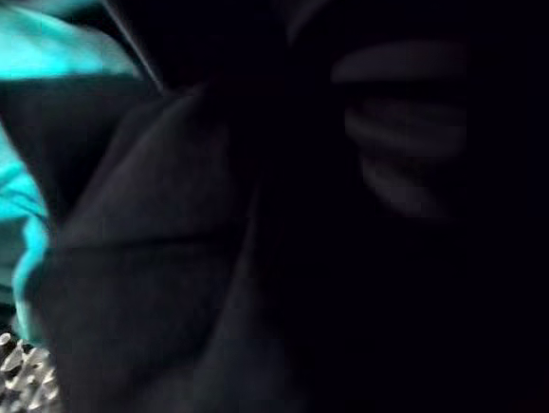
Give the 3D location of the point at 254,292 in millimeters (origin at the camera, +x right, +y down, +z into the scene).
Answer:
(-3, 15, 51)

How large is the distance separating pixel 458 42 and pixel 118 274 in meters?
0.083

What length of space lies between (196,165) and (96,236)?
0.94 inches

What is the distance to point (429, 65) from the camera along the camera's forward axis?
0.210ft

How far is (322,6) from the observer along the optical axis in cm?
6.9

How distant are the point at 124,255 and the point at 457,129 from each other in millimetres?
72

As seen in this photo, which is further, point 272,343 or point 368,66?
point 368,66

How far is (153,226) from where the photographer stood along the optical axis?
5.8 cm

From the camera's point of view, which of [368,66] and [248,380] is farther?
[368,66]

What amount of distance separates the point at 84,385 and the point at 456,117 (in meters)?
0.088

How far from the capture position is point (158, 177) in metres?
0.058

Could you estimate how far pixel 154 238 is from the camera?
0.058 meters

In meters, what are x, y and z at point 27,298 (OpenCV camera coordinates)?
(-0.050, 0.019, 0.063)

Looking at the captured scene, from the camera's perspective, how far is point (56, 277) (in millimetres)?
60

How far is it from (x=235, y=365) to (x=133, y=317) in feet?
0.067

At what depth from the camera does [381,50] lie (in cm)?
6.7

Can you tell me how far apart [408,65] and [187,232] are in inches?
2.33

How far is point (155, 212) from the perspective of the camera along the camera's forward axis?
0.058 m

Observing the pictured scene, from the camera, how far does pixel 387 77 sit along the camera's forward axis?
0.222 feet

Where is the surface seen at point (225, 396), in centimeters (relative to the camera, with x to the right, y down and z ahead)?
(-0.8, 3.0, 4.6)
